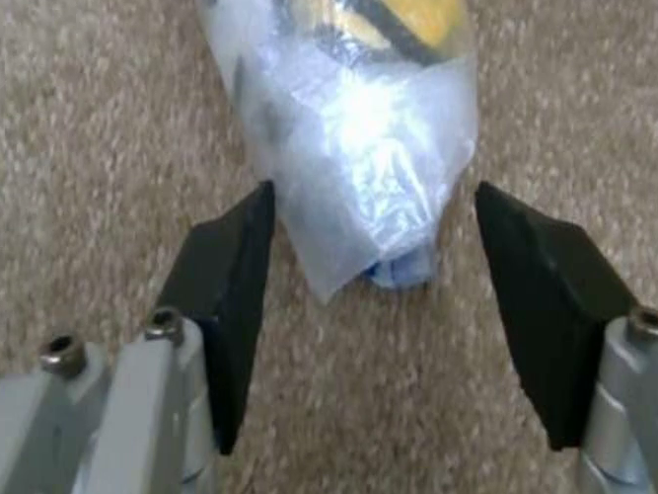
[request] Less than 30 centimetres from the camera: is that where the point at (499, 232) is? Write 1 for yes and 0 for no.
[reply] 1
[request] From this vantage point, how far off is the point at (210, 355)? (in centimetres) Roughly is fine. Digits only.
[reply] 8
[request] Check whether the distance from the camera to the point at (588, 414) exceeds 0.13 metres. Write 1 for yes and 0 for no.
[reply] 0
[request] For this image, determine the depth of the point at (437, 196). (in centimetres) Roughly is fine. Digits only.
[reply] 13
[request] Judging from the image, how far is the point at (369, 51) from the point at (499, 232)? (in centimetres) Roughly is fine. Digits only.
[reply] 5
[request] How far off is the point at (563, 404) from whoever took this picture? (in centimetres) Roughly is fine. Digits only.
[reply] 9
